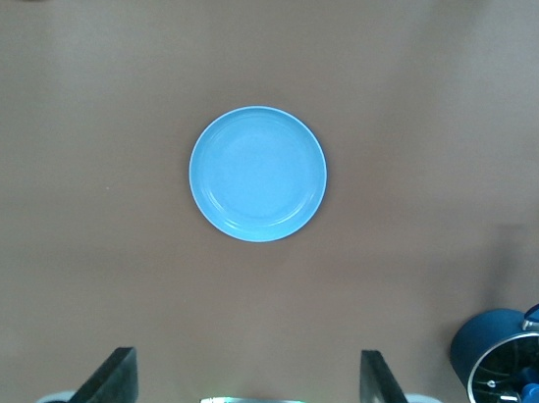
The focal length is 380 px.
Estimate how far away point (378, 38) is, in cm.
51.8
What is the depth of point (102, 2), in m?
0.510
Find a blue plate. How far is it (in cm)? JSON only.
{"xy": [258, 171], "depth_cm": 56.7}
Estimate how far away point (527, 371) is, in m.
0.571
